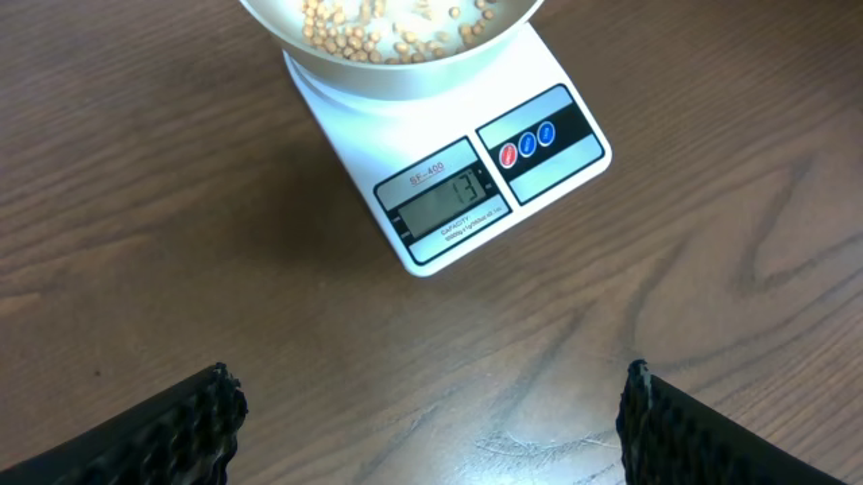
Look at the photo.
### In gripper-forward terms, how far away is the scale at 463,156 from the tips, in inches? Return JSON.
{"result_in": 7.6}

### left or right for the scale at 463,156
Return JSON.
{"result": "right"}

